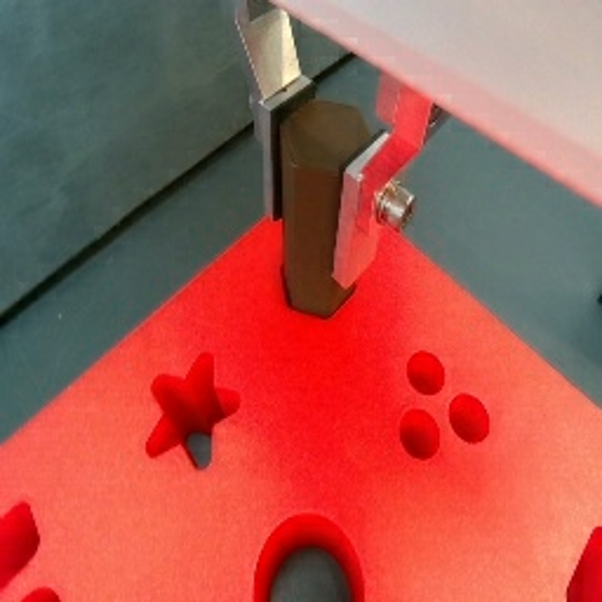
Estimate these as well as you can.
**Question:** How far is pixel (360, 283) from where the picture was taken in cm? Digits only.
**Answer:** 16.6

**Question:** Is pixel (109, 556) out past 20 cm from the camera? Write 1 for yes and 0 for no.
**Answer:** 0

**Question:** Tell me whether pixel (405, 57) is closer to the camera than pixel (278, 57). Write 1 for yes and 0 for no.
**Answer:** 1

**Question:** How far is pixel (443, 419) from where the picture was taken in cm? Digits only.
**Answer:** 13.7

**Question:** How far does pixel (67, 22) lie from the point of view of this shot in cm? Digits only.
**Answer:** 23.3

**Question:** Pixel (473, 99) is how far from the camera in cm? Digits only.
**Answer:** 6.6

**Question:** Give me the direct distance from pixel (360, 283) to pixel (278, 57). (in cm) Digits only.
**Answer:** 7.9

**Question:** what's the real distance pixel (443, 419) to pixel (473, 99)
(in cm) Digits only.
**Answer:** 9.5

